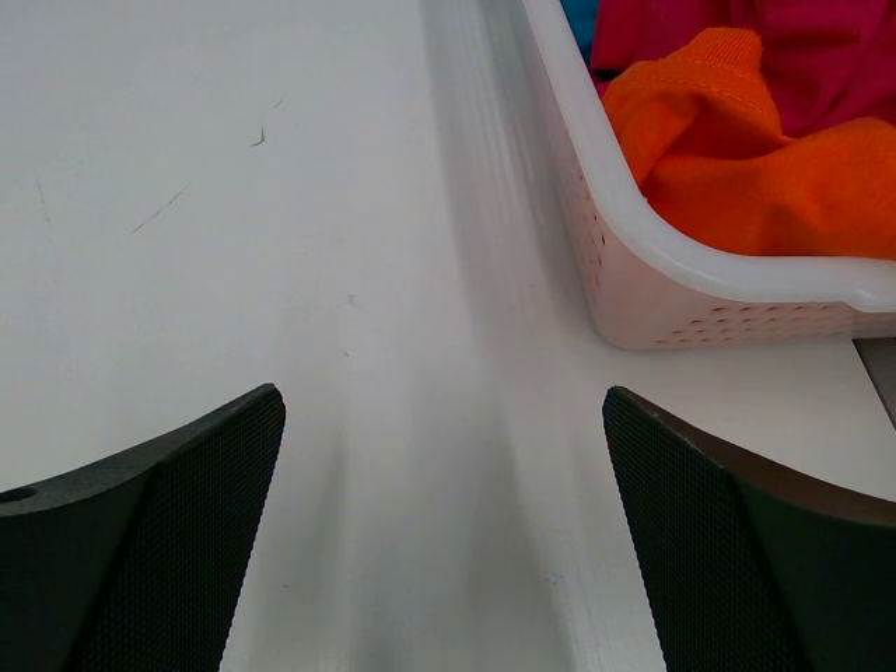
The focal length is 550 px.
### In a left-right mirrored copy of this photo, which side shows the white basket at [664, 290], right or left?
Left.

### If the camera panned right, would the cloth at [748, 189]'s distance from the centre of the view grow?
No.

